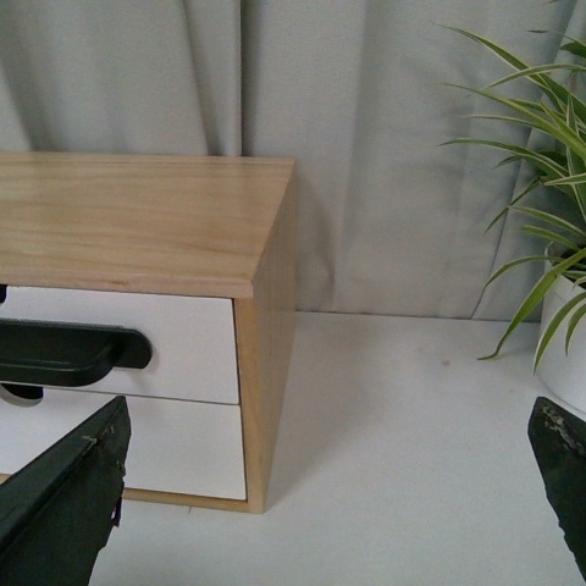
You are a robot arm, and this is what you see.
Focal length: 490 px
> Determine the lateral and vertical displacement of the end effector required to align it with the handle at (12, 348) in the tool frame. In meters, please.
Left 0.166 m, then down 0.098 m
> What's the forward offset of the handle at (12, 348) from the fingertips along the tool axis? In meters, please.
Approx. 0.156 m
